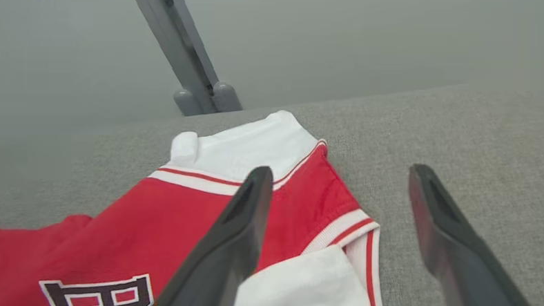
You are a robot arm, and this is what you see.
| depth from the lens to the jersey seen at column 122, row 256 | 243 millimeters |
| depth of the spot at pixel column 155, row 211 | 259 millimeters |
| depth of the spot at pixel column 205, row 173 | 288 millimeters |
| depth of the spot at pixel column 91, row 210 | 298 millimeters |
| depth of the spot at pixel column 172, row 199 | 266 millimeters |
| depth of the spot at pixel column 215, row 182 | 277 millimeters |
